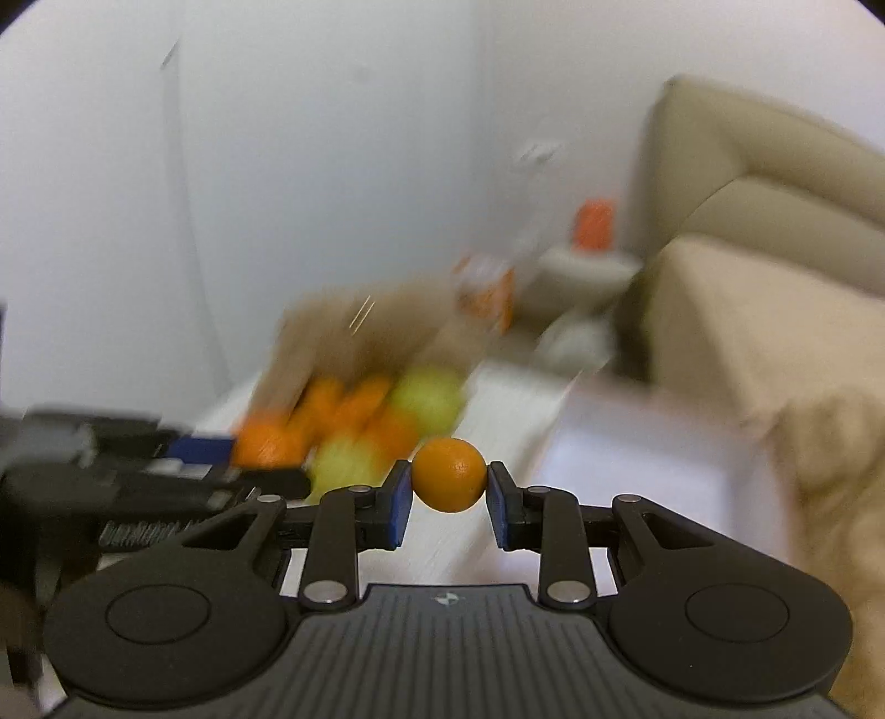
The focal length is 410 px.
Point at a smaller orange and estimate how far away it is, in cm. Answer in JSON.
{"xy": [449, 473], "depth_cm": 11.8}
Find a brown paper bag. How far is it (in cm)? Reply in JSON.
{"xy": [343, 337], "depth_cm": 39.7}
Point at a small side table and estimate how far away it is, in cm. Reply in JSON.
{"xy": [589, 265], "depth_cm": 130.7}
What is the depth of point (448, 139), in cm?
127.7
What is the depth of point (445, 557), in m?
0.275
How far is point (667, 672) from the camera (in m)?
0.036
